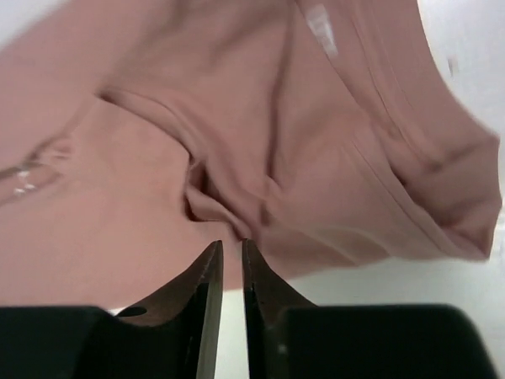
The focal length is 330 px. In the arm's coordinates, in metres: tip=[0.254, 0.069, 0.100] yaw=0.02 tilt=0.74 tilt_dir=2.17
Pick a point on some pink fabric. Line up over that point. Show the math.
Pink fabric: pixel (179, 125)
Where the gripper would land: (287, 207)
Offset right in the image ≈ -0.075 m
Offset up in the image ≈ 0.051 m
Image right, in the arm's axes = (cos(yaw), sin(yaw)) = (cos(0.02), sin(0.02)) = (1.000, 0.020)
Image up, in the arm's axes = (-sin(yaw), cos(yaw)) = (-0.020, 1.000)
Move = offset right · image right + offset up · image up = -0.075 · (1.000, 0.020) + 0.051 · (-0.020, 1.000) = (-0.076, 0.049) m
New position = tip + move = (0.254, 0.069) + (-0.076, 0.049) = (0.178, 0.118) m
Distance to move = √((-0.076)² + 0.049²) = 0.090 m
Lined up before moving (within 0.02 m)? 0.090 ≥ 0.02, so no
